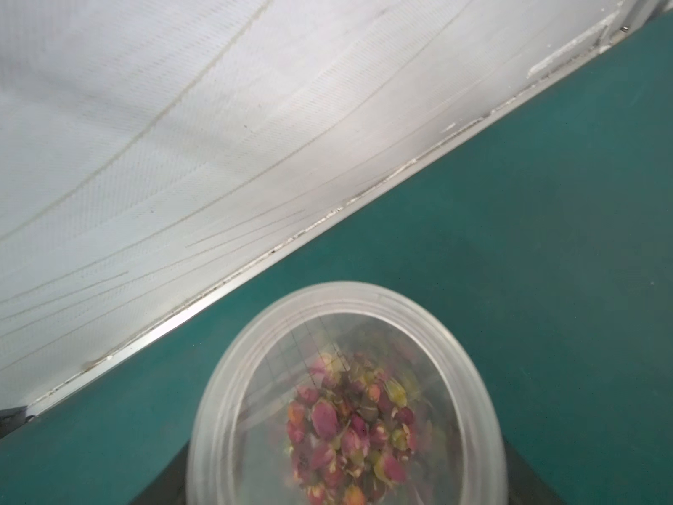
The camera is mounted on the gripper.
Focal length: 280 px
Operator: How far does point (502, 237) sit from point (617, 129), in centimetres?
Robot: roughly 13.9 cm
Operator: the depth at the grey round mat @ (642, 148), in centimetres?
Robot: no grey round mat visible
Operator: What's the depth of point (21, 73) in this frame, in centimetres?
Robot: roughly 10.6 cm
